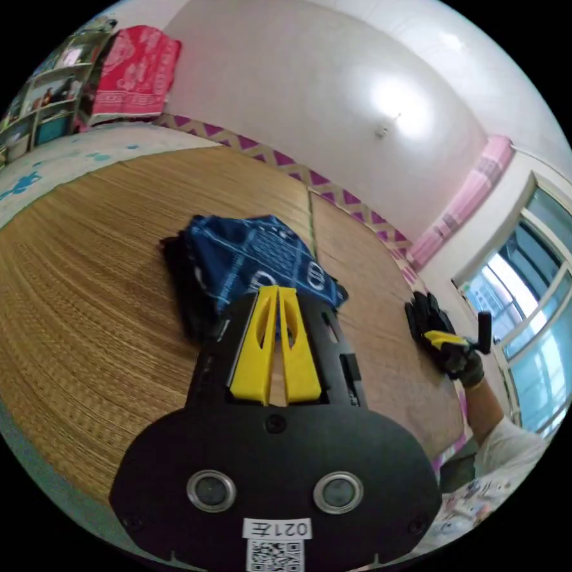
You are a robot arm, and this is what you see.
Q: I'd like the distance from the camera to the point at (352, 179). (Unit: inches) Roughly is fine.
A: The point at (352, 179) sits about 60 in away.
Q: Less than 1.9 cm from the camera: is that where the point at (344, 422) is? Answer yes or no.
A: No.
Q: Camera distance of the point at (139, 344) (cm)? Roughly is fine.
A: I'd say 20 cm.
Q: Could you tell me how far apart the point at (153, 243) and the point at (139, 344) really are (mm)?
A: That's roughly 229 mm.
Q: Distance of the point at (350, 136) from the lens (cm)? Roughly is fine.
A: Depth: 123 cm.
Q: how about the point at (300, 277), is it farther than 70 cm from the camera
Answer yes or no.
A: No.
